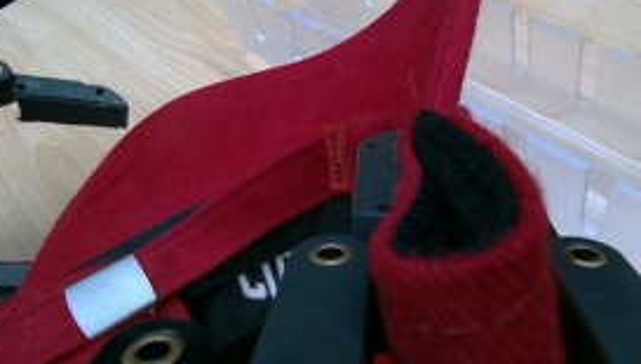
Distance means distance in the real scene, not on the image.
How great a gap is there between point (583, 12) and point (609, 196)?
193 mm

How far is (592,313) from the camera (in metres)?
0.061

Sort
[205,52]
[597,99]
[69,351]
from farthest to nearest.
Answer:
[205,52]
[597,99]
[69,351]

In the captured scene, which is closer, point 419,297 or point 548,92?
point 419,297

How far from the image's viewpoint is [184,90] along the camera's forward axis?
1.209ft

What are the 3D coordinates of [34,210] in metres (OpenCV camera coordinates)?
(-0.174, 0.017, 0.338)

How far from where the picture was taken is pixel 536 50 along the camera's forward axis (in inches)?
9.91

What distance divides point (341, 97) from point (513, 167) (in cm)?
12.0

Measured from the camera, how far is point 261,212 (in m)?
0.148

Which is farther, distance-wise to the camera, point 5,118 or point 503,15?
point 5,118

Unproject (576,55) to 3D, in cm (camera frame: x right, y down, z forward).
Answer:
(12.5, -6.2, 23.3)

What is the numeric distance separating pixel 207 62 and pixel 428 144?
0.319 m

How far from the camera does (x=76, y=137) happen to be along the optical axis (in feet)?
1.204

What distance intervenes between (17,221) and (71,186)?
35mm

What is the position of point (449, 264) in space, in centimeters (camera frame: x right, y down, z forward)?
(1.4, 0.9, 5.4)

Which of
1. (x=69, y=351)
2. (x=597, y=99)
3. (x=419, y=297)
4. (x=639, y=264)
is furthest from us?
(x=597, y=99)

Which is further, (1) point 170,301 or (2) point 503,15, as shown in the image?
(2) point 503,15

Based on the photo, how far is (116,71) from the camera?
398 mm

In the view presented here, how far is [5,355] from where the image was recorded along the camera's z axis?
11.7 centimetres

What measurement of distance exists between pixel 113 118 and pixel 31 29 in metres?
0.299

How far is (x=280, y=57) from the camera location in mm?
338

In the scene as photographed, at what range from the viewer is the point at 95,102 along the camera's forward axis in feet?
0.705
